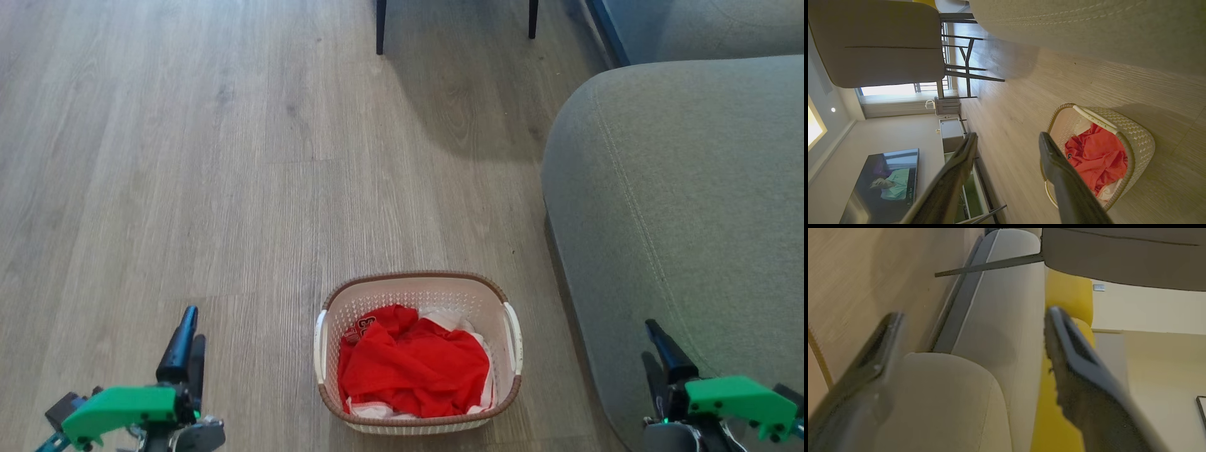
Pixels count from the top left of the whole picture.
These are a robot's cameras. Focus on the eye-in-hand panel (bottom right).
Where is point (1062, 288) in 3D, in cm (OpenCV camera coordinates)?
(37.0, -35.0, 233.8)

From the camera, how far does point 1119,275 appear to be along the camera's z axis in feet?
3.56

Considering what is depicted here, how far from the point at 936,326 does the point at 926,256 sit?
27.7 centimetres

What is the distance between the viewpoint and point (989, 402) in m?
0.77

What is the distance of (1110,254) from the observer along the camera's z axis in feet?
3.39

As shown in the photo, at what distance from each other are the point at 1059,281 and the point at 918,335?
4.709ft

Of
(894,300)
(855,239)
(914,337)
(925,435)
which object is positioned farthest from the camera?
(914,337)

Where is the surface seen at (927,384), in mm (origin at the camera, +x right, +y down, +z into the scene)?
(-165, 91, 734)

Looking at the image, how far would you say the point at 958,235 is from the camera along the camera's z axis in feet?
4.74

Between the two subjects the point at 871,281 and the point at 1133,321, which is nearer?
the point at 871,281

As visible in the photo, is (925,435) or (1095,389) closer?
(1095,389)

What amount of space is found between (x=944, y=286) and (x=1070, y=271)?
493 millimetres

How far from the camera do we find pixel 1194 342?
103.31 inches

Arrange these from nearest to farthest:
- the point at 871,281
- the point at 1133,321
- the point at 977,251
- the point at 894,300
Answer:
the point at 871,281 < the point at 894,300 < the point at 977,251 < the point at 1133,321

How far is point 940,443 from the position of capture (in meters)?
0.65

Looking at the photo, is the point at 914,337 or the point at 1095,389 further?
the point at 914,337

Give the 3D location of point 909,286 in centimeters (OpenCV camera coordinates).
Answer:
(-30.3, -16.4, 104.2)

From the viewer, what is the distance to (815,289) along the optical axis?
0.64 m

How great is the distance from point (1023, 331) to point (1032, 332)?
9.9 centimetres

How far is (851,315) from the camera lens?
76.9 cm

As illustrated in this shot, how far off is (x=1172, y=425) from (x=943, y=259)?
77.94 inches

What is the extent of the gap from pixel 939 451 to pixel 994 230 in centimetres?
140.1

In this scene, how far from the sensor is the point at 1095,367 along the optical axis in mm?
89
